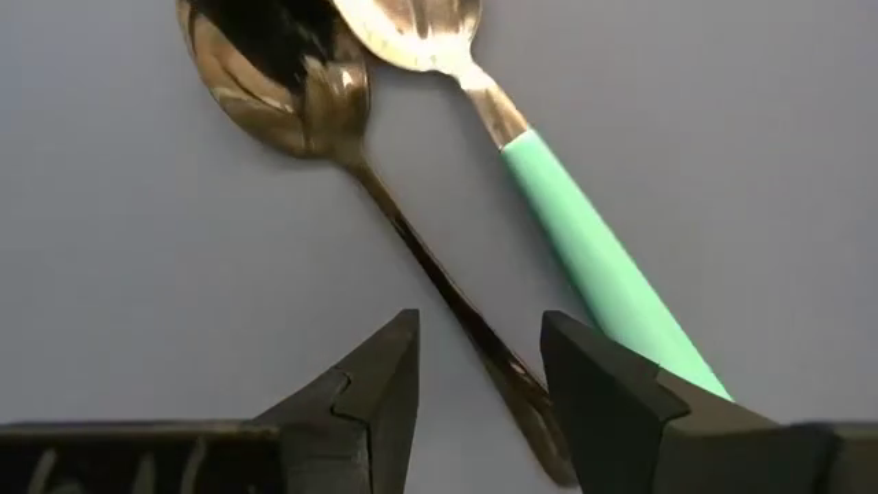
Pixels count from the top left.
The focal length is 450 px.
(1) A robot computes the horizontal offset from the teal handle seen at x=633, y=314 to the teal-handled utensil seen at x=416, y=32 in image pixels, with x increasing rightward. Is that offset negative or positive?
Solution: Negative.
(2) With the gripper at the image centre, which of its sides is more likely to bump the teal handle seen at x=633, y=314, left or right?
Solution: Right.
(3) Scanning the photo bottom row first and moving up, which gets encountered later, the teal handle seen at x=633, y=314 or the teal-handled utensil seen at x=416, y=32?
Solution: The teal-handled utensil.
